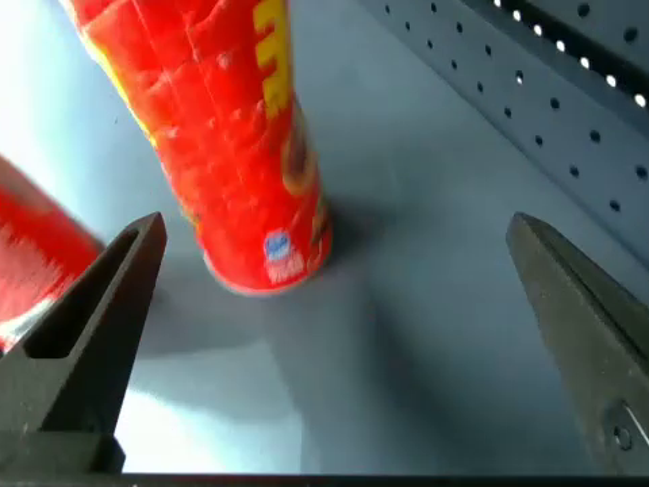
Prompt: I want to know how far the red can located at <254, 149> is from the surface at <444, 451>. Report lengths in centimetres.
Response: Roughly 13.9 cm.

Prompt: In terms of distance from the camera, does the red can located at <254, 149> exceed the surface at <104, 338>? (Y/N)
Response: Y.

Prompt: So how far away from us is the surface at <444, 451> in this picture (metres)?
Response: Roughly 0.179 m.

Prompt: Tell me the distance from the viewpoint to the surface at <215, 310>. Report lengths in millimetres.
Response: Roughly 218 mm.

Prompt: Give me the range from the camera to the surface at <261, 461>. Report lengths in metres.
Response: Roughly 0.185 m.

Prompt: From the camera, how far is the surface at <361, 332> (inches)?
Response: Roughly 8.1 in.

